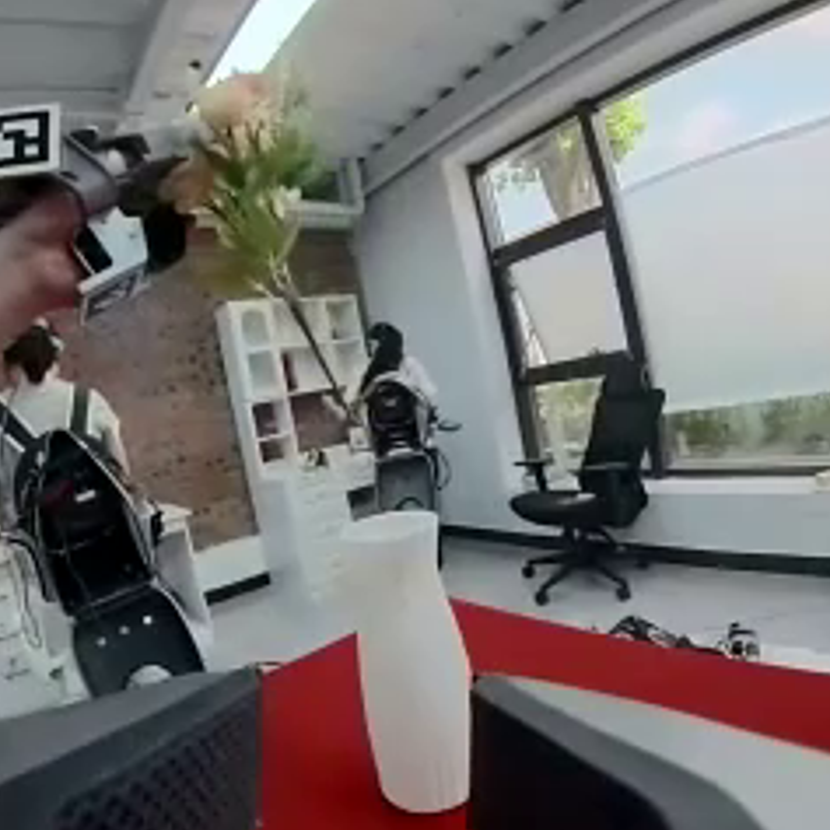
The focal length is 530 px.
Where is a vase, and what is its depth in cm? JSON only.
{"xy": [404, 667], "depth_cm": 37.0}
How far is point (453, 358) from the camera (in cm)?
362.3
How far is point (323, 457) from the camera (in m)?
3.631
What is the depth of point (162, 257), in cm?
43.1
